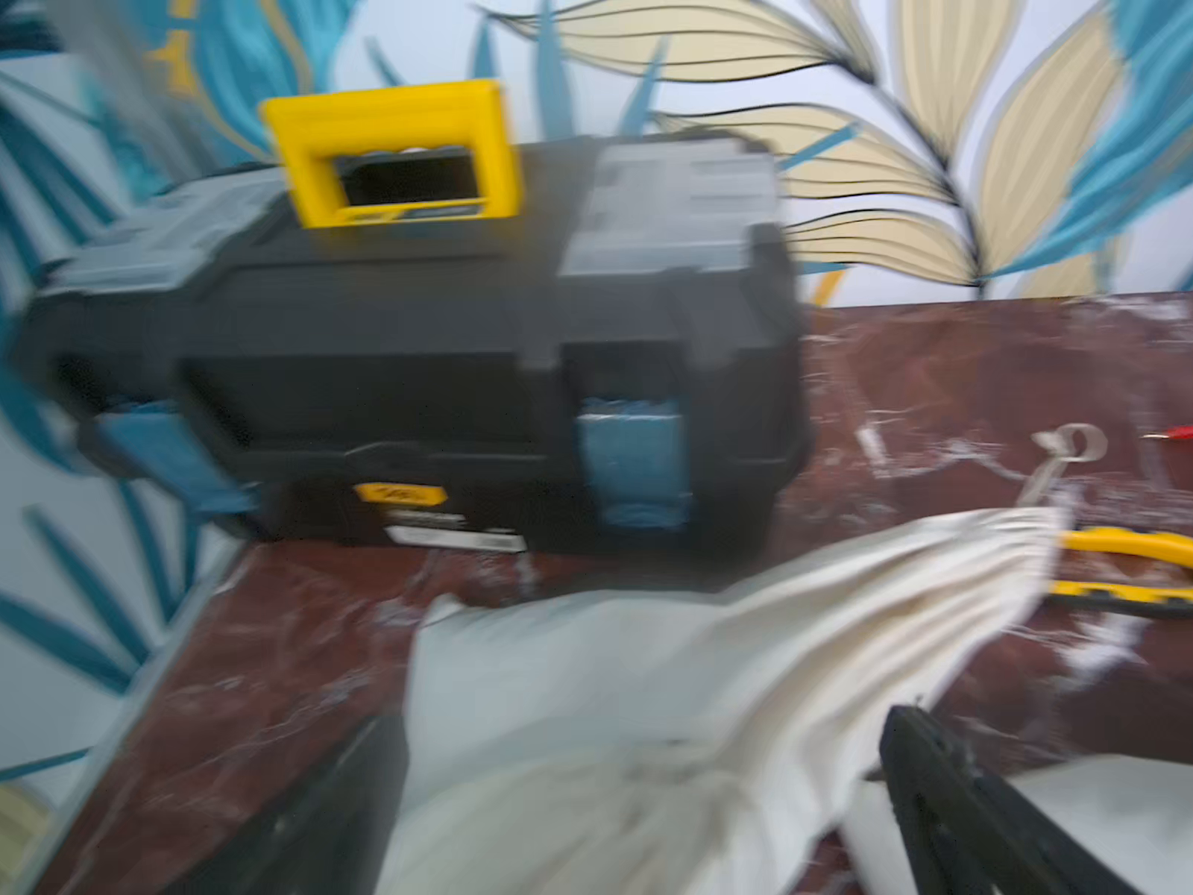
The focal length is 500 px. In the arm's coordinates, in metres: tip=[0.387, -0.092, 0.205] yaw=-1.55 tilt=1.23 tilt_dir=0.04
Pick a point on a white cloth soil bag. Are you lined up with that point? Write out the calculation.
White cloth soil bag: pixel (645, 738)
Going straight down, the gripper lands at: (653, 814)
Gap right in the picture ≈ -0.004 m
Gap up in the picture ≈ 0.023 m
Picture right, in the arm's axes = (cos(yaw), sin(yaw)) = (cos(-1.55), sin(-1.55)) = (0.021, -1.000)
Picture up, in the arm's axes = (-sin(yaw), cos(yaw)) = (1.000, 0.021)
Move = gap right * picture right + gap up * picture up = -0.004 * (0.021, -1.000) + 0.023 * (1.000, 0.021) = (0.023, 0.004) m
Target = tip + move = (0.387, -0.092) + (0.023, 0.004) = (0.410, -0.088) m
Distance to move = sqrt(0.023^2 + 0.004^2) = 0.023 m
Lined up (within 0.02 m)? 0.023 >= 0.02, so no
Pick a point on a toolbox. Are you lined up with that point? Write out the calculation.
Toolbox: pixel (471, 340)
Going straight down, the gripper lands at: (653, 814)
Gap right in the picture ≈ -0.073 m
Gap up in the picture ≈ 0.147 m
Picture right, in the arm's axes = (cos(yaw), sin(yaw)) = (cos(-1.55), sin(-1.55)) = (0.021, -1.000)
Picture up, in the arm's axes = (-sin(yaw), cos(yaw)) = (1.000, 0.021)
Move = gap right * picture right + gap up * picture up = -0.073 * (0.021, -1.000) + 0.147 * (1.000, 0.021) = (0.145, 0.076) m
Target = tip + move = (0.387, -0.092) + (0.145, 0.076) = (0.532, -0.016) m
Distance to move = sqrt(0.145^2 + 0.076^2) = 0.164 m
Lined up (within 0.02 m)? 0.164 >= 0.02, so no
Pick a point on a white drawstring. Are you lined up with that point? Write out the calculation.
White drawstring: pixel (1057, 442)
Going straight down, the gripper lands at: (653, 814)
Gap right in the picture ≈ 0.289 m
Gap up in the picture ≈ 0.218 m
Picture right, in the arm's axes = (cos(yaw), sin(yaw)) = (cos(-1.55), sin(-1.55)) = (0.021, -1.000)
Picture up, in the arm's axes = (-sin(yaw), cos(yaw)) = (1.000, 0.021)
Move = gap right * picture right + gap up * picture up = 0.289 * (0.021, -1.000) + 0.218 * (1.000, 0.021) = (0.224, -0.284) m
Target = tip + move = (0.387, -0.092) + (0.224, -0.284) = (0.611, -0.376) m
Distance to move = sqrt(0.224^2 + (-0.284)^2) = 0.362 m
Lined up (within 0.02 m)? 0.362 >= 0.02, so no
